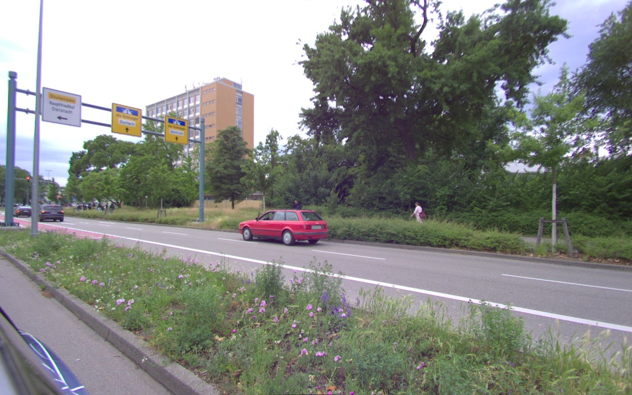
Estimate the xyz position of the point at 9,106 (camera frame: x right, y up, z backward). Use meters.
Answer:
(-14.65, 4.22, -15.94)

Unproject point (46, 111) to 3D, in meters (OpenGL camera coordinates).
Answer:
(-13.71, 4.26, -17.03)

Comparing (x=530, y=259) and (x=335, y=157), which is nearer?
(x=530, y=259)

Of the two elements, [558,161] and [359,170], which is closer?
[558,161]

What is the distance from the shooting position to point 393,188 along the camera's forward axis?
72.4ft

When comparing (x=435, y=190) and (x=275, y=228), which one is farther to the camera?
(x=435, y=190)

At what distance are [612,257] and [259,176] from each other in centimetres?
1515

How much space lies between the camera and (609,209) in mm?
14114

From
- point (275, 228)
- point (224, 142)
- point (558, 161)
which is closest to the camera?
point (558, 161)

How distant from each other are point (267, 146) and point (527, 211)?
110ft

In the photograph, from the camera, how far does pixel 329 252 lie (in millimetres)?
11097

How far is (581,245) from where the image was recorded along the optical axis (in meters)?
10.0

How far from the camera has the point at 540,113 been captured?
10.3 meters

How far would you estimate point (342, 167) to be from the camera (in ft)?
113

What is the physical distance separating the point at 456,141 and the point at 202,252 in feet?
77.4

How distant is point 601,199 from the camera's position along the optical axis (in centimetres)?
1440

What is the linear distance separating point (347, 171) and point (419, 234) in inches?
957

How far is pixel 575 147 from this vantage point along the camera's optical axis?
9.38m

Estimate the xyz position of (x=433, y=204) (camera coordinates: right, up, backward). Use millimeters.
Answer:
(7112, -481, -19050)

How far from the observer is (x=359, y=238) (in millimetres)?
14080

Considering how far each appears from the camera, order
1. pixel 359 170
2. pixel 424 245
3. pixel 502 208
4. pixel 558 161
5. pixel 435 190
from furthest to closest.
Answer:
pixel 359 170, pixel 435 190, pixel 502 208, pixel 424 245, pixel 558 161

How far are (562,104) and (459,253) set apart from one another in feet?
17.8

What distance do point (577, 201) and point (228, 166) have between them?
3347cm
